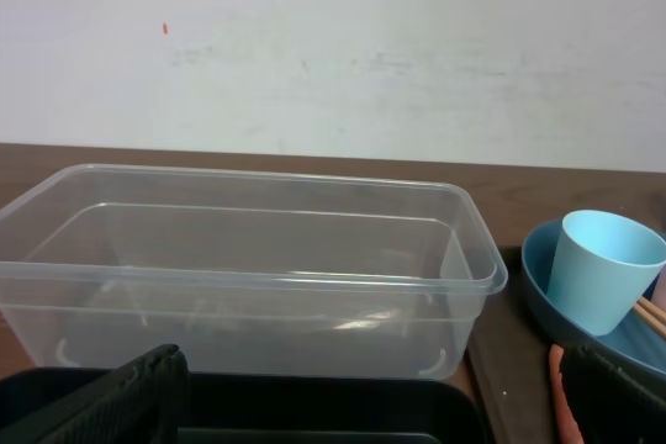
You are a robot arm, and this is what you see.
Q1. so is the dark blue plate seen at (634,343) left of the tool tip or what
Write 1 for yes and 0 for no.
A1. 0

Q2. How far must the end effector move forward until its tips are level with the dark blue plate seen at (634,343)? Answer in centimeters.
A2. 17.7 centimeters.

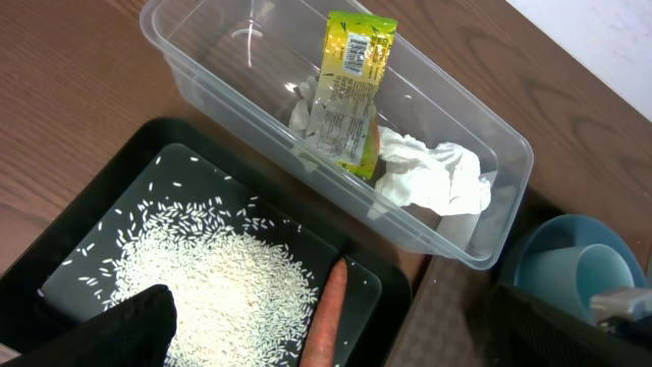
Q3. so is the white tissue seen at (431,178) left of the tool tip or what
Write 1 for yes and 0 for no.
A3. 0

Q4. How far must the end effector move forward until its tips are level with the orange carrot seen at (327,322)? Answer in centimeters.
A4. 13.4 centimeters.

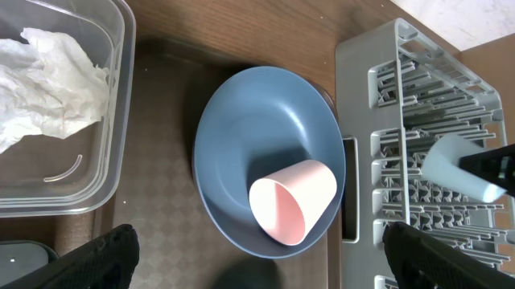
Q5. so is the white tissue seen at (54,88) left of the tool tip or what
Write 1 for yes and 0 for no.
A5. 1

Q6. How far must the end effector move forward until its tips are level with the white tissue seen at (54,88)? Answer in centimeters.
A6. 9.0 centimeters.

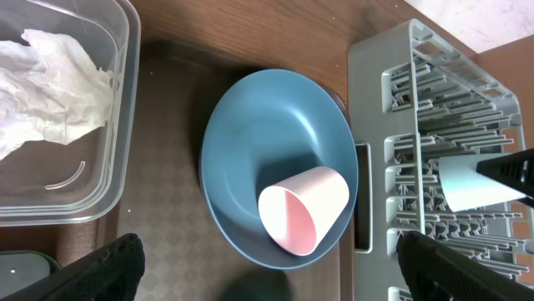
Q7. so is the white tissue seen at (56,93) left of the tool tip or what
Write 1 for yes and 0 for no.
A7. 1

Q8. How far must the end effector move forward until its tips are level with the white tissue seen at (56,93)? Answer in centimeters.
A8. 9.0 centimeters.

